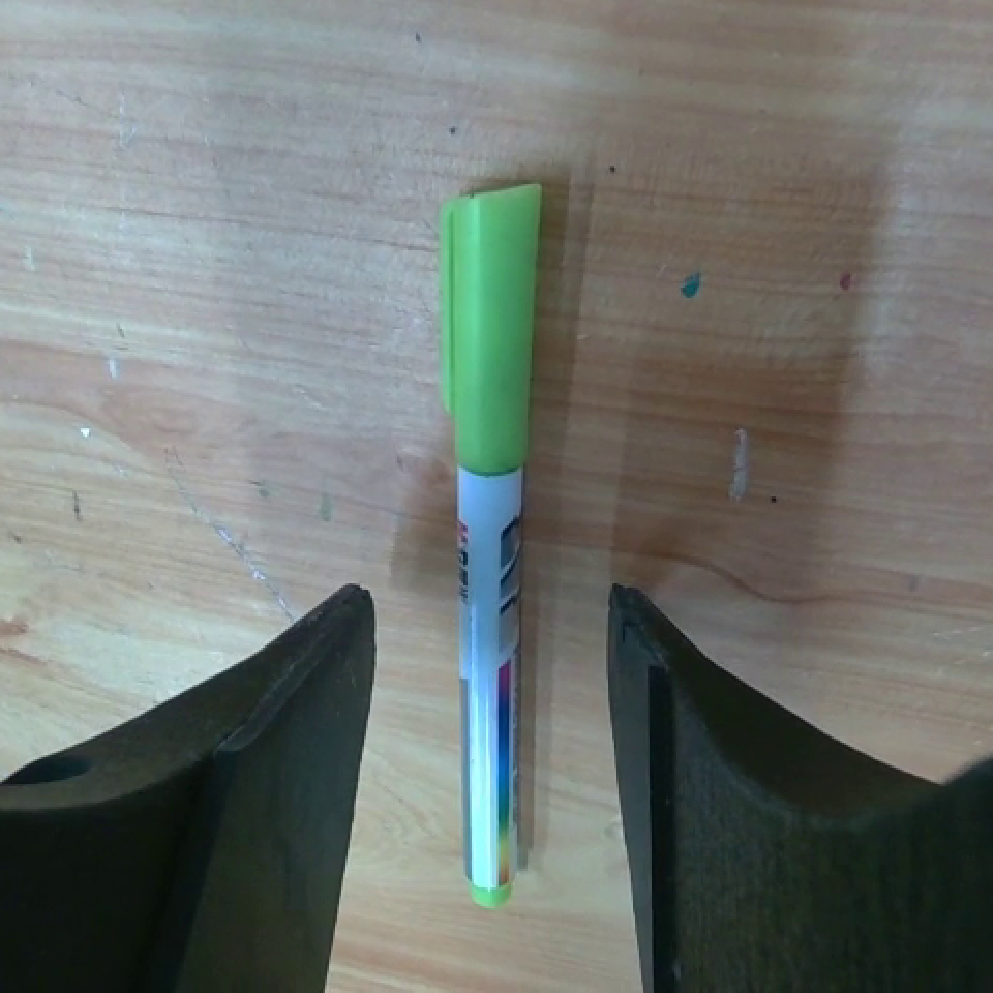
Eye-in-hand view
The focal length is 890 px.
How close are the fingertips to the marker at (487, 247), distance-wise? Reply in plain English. 6.1 cm away.
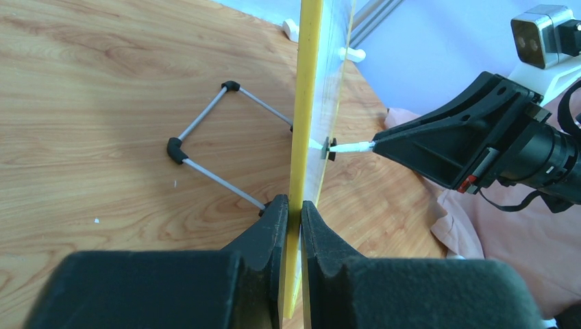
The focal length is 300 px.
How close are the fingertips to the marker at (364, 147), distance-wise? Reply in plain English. 15.8 cm away.
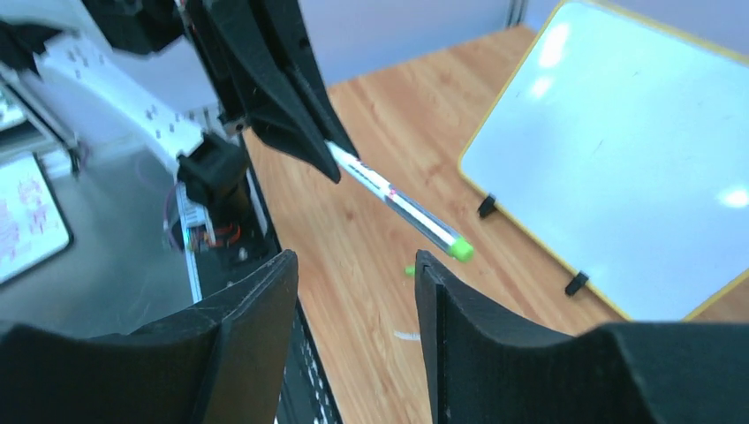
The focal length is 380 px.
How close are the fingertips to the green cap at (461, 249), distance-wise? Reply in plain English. 4.9 cm away.
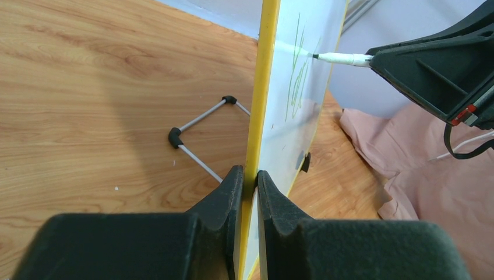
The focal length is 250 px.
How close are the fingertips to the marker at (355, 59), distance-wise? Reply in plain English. 13.6 cm away.
